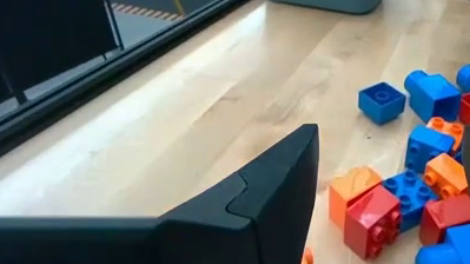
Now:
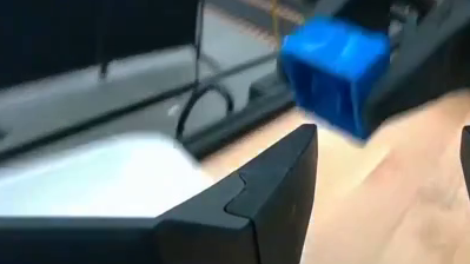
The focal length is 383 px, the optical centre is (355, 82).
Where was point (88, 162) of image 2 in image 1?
out of view
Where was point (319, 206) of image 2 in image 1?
[146, 150]
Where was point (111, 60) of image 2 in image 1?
[25, 90]
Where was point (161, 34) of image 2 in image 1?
[75, 45]
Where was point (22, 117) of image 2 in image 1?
out of view
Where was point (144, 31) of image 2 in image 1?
[53, 46]
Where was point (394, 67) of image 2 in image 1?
out of view
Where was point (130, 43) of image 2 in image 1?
[41, 62]
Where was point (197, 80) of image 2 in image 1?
hidden
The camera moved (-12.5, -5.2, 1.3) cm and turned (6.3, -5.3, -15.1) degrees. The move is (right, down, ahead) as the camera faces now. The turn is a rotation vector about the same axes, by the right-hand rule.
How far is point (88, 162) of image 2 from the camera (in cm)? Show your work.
Match in image 1: out of view, so can't triangulate
Estimated depth ~ 18.5 cm
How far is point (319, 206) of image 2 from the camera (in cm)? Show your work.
Match in image 1: (146, 150)
Lens distortion: small
Without the rotation = (146, 150) rotated by (-6.3, 5.3, 15.1) degrees = (171, 138)
Parallax in x = 171 - 319 = -148 px
Pixels from centre = 171 - 355 = -184 px
Depth = (focal length * move right - pixels from centre * move ahead) / parallax = (383 * (-12.5) - (-184) * 1.3) / (-148) = (-4787.5 - (-239.2)) / (-148) = -4548.3 / (-148) = 30.7 cm
